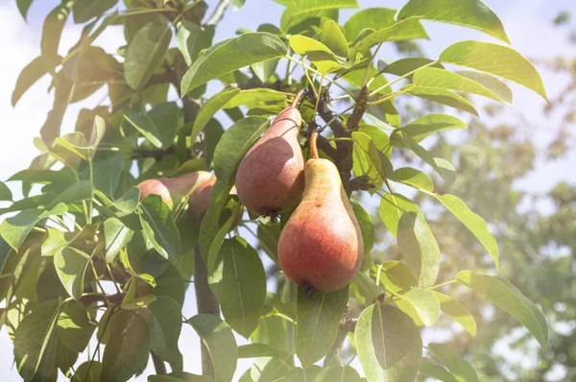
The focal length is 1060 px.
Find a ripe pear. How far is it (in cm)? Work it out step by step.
Position in the image: (322, 233)
Opposite edges: (320, 291), (324, 159)
Apparent size = √((324 − 320)² + (291 − 159)²) = 132 px
True size ≈ 10.1 cm
Depth = focal length × true size ÷ apparent size = 1060 × 10.1 ÷ 132 = 81.1 cm
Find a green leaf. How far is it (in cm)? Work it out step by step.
Position in the image: (494, 62)
Opposite edges: (447, 47), (541, 80)
Apparent size = √((541 − 447)² + (80 − 47)²) = 100 px
True size ≈ 8.4 cm
Depth = focal length × true size ÷ apparent size = 1060 × 8.4 ÷ 100 = 89.0 cm
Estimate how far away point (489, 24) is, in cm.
89.7
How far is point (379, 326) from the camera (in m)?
0.871
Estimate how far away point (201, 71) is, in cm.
88.5
